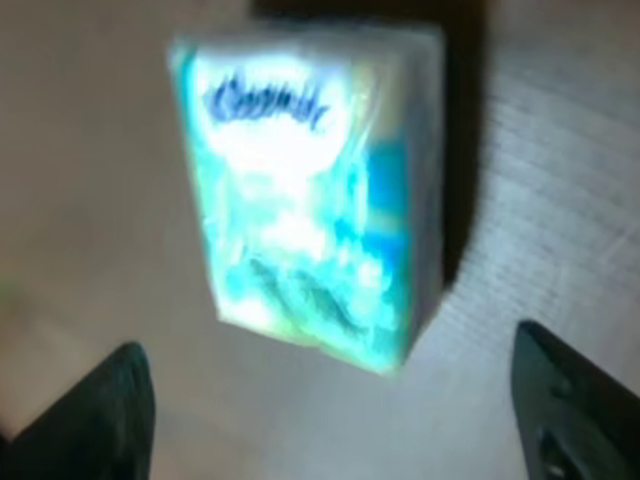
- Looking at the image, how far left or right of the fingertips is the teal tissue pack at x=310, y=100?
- 0.1 cm to the left
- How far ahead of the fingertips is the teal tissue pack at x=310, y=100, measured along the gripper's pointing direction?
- 3.4 cm
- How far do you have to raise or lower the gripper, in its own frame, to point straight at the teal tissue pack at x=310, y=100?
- 3.5 cm up
